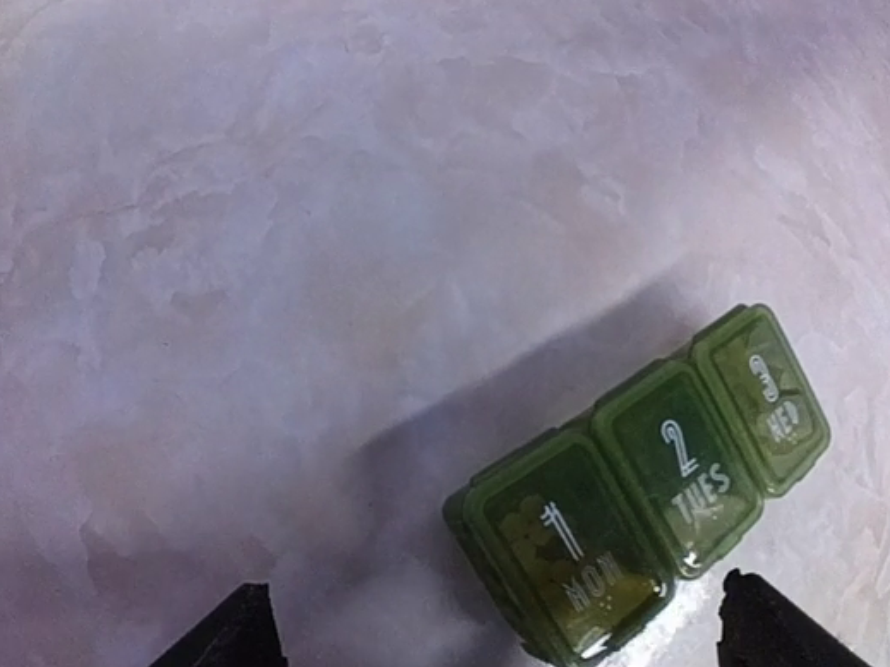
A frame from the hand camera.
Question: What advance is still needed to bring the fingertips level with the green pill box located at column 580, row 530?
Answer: 1.2 centimetres.

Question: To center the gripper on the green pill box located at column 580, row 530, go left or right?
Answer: Confirmed: right.

